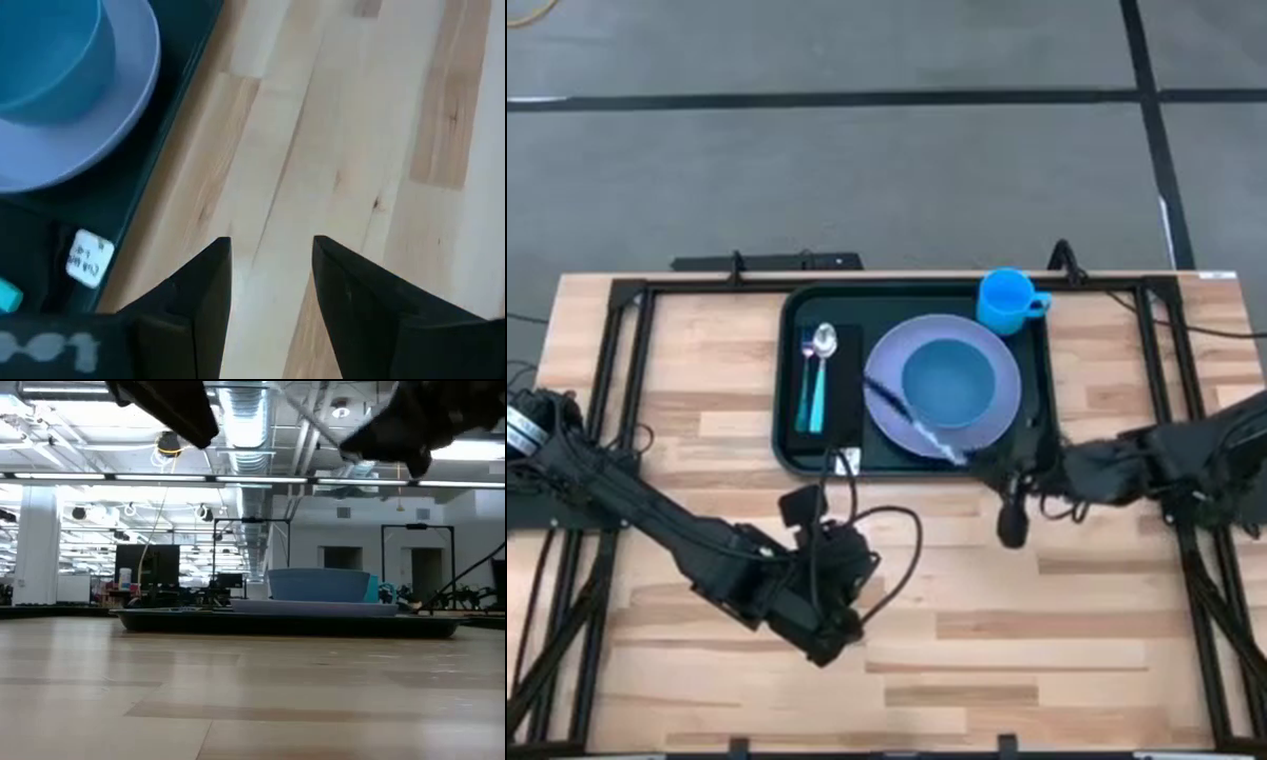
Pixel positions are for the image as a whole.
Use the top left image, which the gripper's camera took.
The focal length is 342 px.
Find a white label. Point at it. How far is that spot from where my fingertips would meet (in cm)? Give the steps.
Where the fingertips would meet: at (275, 252), depth: about 11.0 cm
White label: at (86, 258), depth: about 28.2 cm
Forward = object depth - fingertip depth = 28.2 - 11.0 = 17.2 cm
Right of the fingertips: about -14.1 cm
Down from the fingertips: about 3.5 cm
Distance = sqrt(forward^2 + right^2 + down^2) = sqrt(17.2^2 + (-14.1)^2 + 3.5^2) = 22.5 cm
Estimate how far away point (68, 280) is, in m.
0.285
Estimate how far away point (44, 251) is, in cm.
29.6
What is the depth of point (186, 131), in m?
0.325
